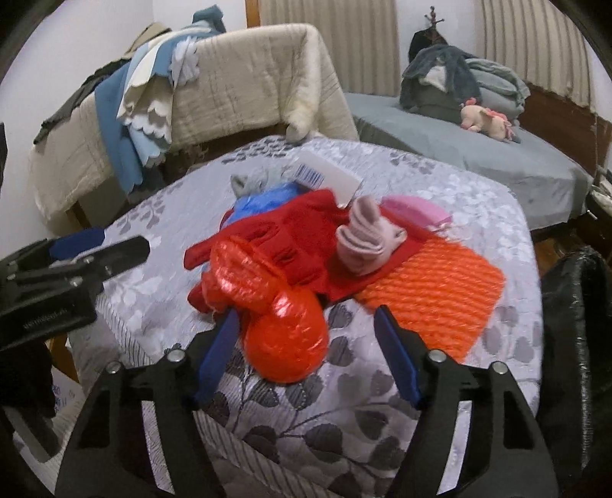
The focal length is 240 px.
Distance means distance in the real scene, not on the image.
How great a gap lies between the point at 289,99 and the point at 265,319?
515 mm

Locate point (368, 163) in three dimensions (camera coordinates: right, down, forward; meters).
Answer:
(0.102, -0.144, 0.360)

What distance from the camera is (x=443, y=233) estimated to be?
17.9cm

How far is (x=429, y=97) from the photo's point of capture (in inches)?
41.17

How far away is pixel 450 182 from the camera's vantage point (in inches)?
12.03

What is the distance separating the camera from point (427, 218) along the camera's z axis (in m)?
0.18

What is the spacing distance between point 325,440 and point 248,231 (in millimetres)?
140

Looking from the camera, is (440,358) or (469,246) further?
(469,246)

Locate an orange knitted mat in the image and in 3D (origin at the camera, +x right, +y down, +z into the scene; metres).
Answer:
(432, 291), at (0.087, 0.028, 0.145)

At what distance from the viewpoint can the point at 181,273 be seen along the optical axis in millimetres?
206

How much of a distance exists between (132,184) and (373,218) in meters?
0.51

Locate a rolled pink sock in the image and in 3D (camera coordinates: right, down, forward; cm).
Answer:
(363, 239), at (3.5, -0.7, 14.3)

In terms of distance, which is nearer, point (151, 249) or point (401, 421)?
point (401, 421)

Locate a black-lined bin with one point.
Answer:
(574, 345)

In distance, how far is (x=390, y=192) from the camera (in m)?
0.29

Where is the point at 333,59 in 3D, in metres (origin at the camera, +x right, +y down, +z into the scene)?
(0.272, -1.972, 1.810)

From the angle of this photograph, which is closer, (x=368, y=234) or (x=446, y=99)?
(x=368, y=234)

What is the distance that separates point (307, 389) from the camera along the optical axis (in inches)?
4.92

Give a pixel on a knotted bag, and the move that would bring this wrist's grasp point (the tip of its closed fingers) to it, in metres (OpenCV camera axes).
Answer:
(285, 325), offset (-0.012, 0.001, -0.014)

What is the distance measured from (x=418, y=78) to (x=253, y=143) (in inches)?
47.01

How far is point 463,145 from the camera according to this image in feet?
1.92
